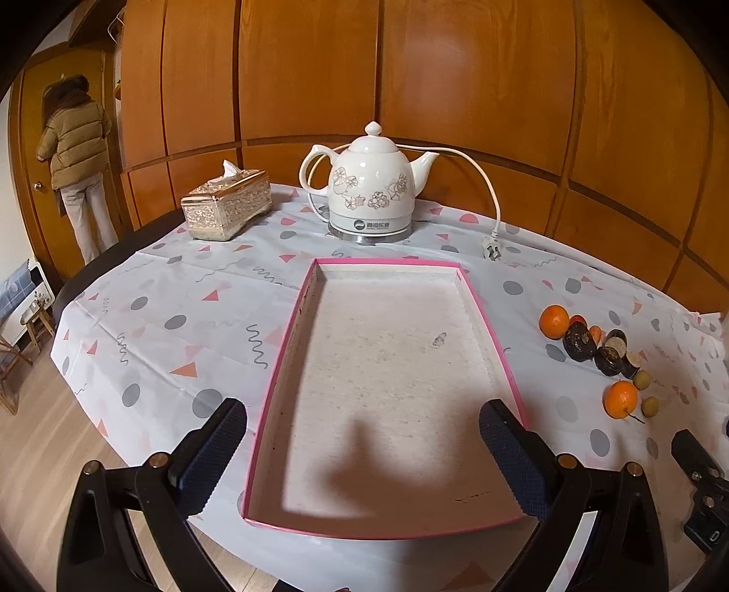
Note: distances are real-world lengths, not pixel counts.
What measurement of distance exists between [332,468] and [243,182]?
0.499 meters

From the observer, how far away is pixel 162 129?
59.8cm

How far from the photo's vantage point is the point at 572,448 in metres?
0.172

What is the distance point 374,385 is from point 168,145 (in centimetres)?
99.2

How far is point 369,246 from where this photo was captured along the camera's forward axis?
0.427 m

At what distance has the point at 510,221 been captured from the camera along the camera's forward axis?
0.478m

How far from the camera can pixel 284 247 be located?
423 millimetres

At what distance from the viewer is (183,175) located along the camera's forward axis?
0.691m

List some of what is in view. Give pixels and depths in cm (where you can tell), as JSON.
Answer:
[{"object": "gold tissue box", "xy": [226, 205], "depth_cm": 43.0}, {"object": "white teapot-shaped kettle", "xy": [370, 188], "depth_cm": 38.4}, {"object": "tan puffy coat", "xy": [74, 136]}, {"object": "counter", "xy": [151, 328], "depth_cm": 27.6}, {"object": "pink-edged tray", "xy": [284, 359], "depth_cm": 23.2}, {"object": "plug", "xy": [491, 248], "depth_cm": 41.3}]

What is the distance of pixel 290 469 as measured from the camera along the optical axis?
0.557 ft

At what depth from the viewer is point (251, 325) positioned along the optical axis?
289 mm

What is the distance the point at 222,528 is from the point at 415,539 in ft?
0.430

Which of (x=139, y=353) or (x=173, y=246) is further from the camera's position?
(x=173, y=246)

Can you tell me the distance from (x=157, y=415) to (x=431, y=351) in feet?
0.865

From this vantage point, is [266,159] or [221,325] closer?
[221,325]

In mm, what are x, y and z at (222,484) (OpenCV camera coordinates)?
(-101, 120, 158)

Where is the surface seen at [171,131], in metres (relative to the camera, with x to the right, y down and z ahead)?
(-0.615, -0.602, 0.595)
